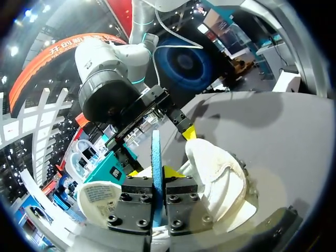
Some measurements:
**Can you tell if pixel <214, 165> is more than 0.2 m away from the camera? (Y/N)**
N.

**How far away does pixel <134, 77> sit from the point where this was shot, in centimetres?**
29 cm.

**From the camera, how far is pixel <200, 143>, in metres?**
0.09 m.

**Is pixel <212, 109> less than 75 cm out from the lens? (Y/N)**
Y.

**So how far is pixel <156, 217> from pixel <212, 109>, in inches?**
17 in.

